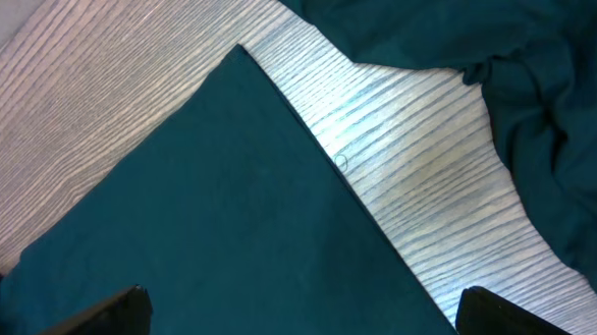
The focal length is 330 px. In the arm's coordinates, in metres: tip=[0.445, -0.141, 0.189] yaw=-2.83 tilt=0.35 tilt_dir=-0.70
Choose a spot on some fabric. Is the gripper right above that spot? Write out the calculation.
Fabric: at (543, 49)
Spot straight below the gripper: (347, 194)
Error right in the image ≈ 0.130 m
Error up in the image ≈ 0.106 m
Image right, in the arm's axes = (cos(yaw), sin(yaw)) = (cos(-2.83), sin(-2.83)) = (-0.952, -0.307)
Image up, in the arm's axes = (-sin(yaw), cos(yaw)) = (0.307, -0.952)
Move = error right · image right + error up · image up = 0.130 · (-0.952, -0.307) + 0.106 · (0.307, -0.952) = (-0.091, -0.141) m
New position = tip + move = (0.445, -0.141) + (-0.091, -0.141) = (0.354, -0.282) m
Length of the move = √((-0.091)² + (-0.141)²) = 0.168 m
Lined up (within 0.02 m)? 0.168 ≥ 0.02, so no
